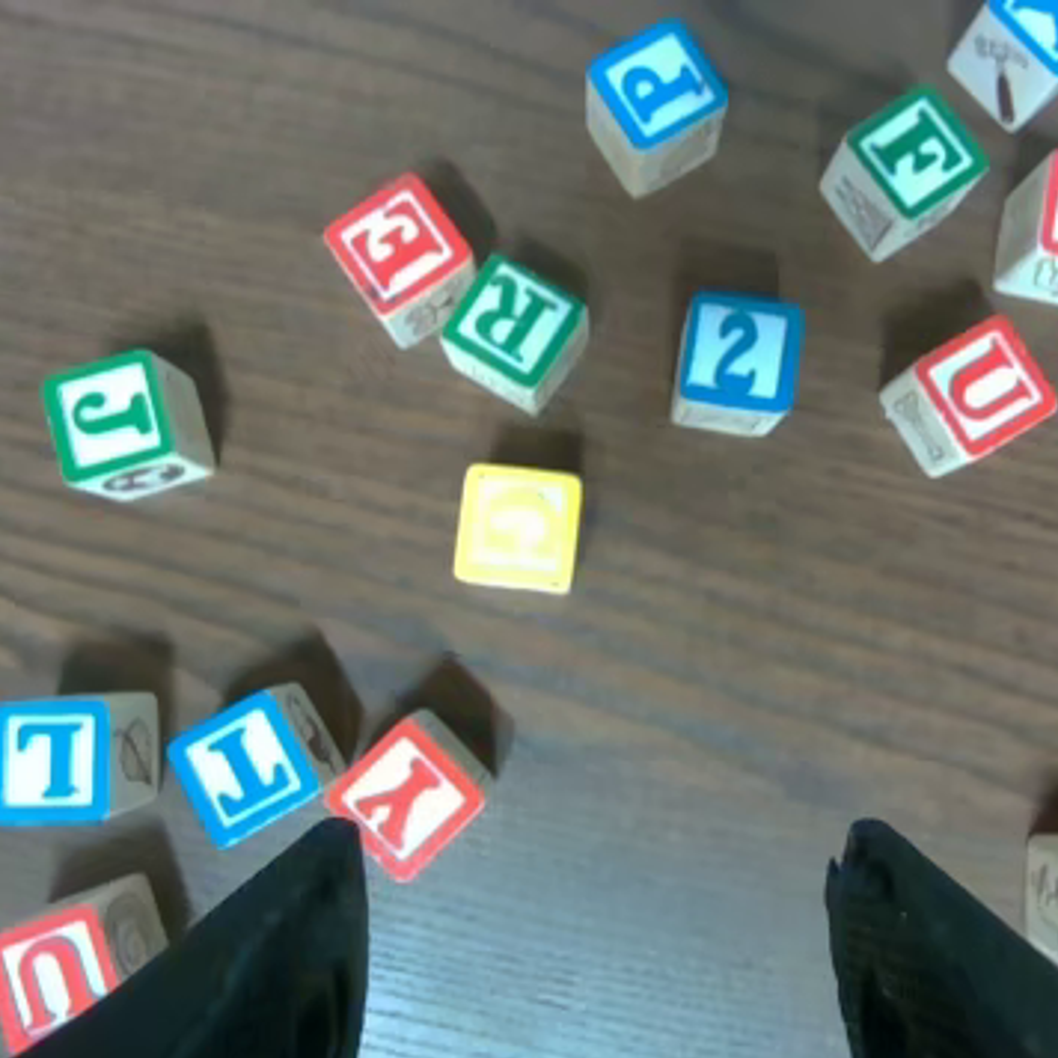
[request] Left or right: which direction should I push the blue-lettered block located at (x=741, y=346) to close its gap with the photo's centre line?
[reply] left
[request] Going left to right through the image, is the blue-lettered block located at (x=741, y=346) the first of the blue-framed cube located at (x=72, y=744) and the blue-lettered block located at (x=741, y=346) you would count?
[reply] no
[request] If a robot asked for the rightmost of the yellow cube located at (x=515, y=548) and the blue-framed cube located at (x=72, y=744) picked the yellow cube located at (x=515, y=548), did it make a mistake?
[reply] no
